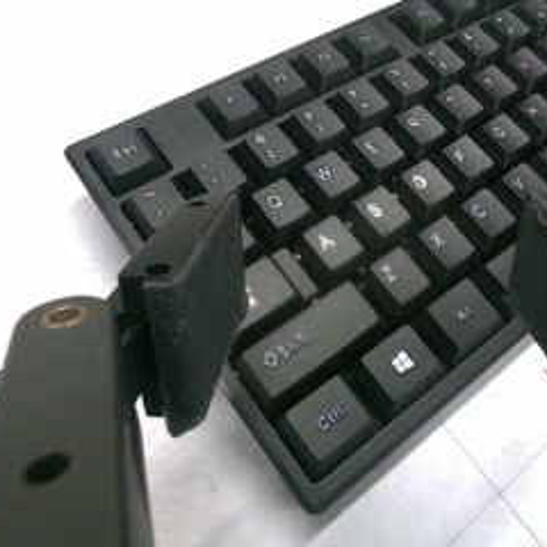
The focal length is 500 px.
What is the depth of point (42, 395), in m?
0.06
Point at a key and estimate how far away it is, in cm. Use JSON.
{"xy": [288, 363], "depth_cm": 12.6}
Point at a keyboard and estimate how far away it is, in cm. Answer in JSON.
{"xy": [381, 137], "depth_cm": 16.1}
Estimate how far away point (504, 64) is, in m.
0.19
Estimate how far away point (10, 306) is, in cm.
14.1
